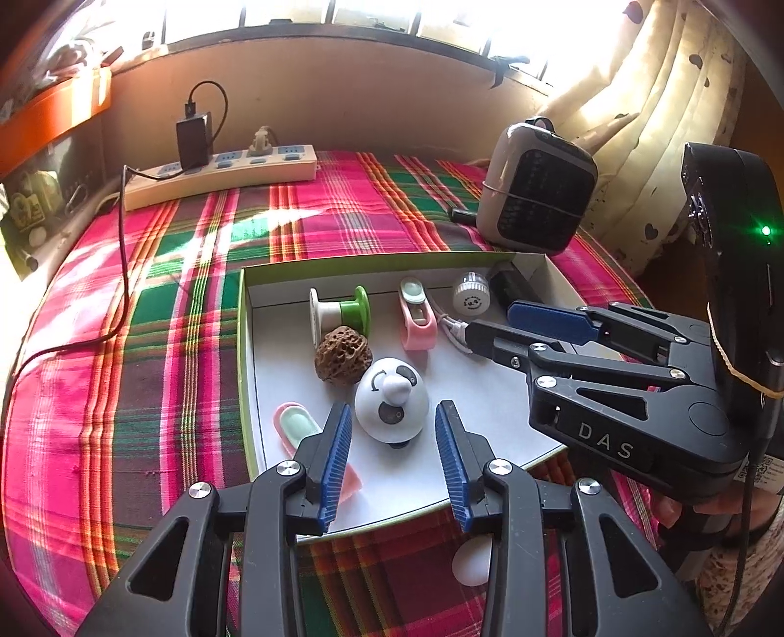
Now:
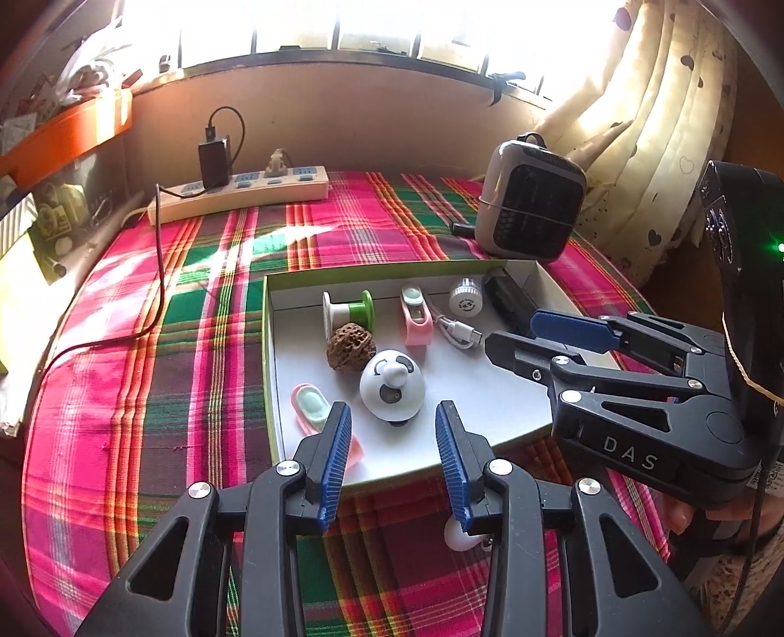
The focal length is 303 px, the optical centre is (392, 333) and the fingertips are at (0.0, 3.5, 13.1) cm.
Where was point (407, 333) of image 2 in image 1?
[407, 337]
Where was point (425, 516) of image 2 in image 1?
[430, 548]
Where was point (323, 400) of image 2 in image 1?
[311, 422]
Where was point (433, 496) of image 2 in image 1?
[439, 526]
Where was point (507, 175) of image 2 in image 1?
[516, 160]
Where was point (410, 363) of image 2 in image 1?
[413, 374]
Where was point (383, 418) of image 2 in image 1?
[382, 440]
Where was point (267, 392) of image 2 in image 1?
[243, 407]
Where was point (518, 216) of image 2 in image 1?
[525, 205]
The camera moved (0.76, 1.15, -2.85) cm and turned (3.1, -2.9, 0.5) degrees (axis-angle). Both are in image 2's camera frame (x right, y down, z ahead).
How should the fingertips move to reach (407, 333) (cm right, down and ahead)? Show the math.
Same point in image 1: (407, 337)
Lens distortion: small
Corrected for the turn = (407, 337) rotated by (-3.1, 2.9, -0.5) degrees = (423, 353)
Parallax in y = 353 - 333 = 20 px
Pixels from centre = 353 - 333 = 20 px
Depth = (focal length * move down - pixels from centre * move ahead) / parallax = (303 * 1.15 - 20 * (-2.85)) / 20 = (348.45 - (-57)) / 20 = 405.45 / 20 = 20.3 cm
Right of the camera = (x - centre x) * depth / focal length = (407 - 392) * 20.3 / 303 = 1.0 cm
Down from the camera = (y - centre y) * depth / focal length = (333 - 333) * 20.3 / 303 = 0.0 cm
Offset = (right, down, depth) - fingertips = (1.0, 0.0, 20.3) - (0.0, 3.5, 13.1) = (1.0, -3.5, 7.2) cm
Between the fingers? no
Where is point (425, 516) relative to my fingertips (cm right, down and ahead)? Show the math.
Same point in image 1: (430, 548)
Lens distortion: too large to triangulate
Depth: about 13.9 cm
Right of the camera: about 1.8 cm
Down from the camera: about 9.8 cm
Offset = (right, down, depth) - fingertips = (1.8, 9.8, 13.9) - (0.0, 3.5, 13.1) = (1.8, 6.3, 0.8) cm
Between the fingers? no
